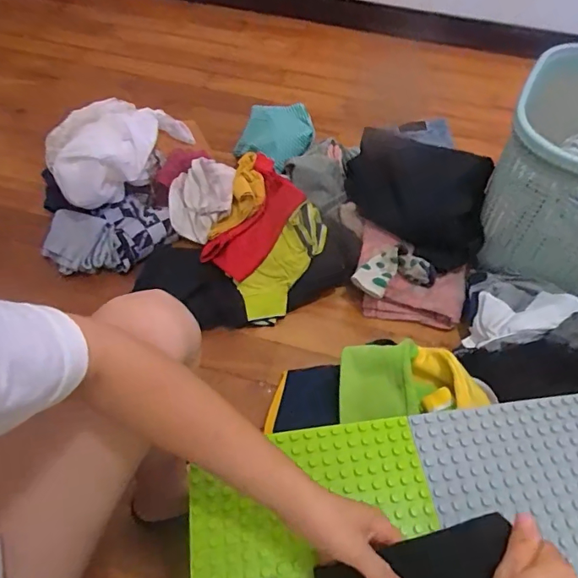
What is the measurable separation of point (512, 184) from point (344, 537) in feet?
2.41

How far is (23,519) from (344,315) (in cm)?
69.9

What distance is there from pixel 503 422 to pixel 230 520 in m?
0.33

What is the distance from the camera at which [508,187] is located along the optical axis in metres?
0.90

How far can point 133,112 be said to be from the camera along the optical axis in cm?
98.4

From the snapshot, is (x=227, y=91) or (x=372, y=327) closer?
(x=372, y=327)

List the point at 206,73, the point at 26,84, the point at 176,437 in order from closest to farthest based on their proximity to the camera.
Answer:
the point at 176,437, the point at 26,84, the point at 206,73

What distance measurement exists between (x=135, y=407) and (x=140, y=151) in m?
0.80

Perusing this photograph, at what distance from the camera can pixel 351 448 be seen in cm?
53.5

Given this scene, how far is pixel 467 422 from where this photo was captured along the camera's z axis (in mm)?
555

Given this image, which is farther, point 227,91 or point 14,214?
point 227,91

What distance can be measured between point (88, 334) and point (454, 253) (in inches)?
33.89

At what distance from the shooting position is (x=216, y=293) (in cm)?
98.8

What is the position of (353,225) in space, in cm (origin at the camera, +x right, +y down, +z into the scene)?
(14.4, -14.2, 105.0)

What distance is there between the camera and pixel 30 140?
124.8cm

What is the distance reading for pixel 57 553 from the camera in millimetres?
450

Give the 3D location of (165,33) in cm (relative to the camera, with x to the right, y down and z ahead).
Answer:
(-41.7, -86.1, 159.2)

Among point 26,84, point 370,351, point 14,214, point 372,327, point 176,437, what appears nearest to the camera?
point 176,437

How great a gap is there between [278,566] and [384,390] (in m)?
0.33

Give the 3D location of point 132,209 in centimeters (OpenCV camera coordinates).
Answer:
(-35.5, -17.9, 107.1)

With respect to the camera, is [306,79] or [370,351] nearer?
[370,351]

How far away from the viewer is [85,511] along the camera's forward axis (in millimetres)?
455

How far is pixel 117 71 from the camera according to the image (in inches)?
57.96
